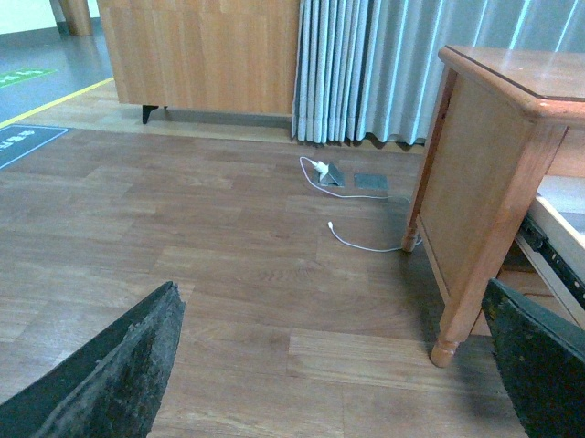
1. Calculate the distance from the desk @ x=466, y=164 to pixel x=528, y=222.
I'd say 6.6 in.
2. Calculate the distance from pixel x=268, y=53 to pixel x=190, y=244.
I'd say 37.0 in.
3. Calculate the distance from pixel x=459, y=171 to pixel x=251, y=374.
I'd say 21.0 in.
4. Calculate the distance from pixel x=541, y=253 to pixel x=33, y=245.
I'd say 44.3 in.
5. Is pixel x=459, y=171 farther from the camera than pixel x=33, y=245?
no
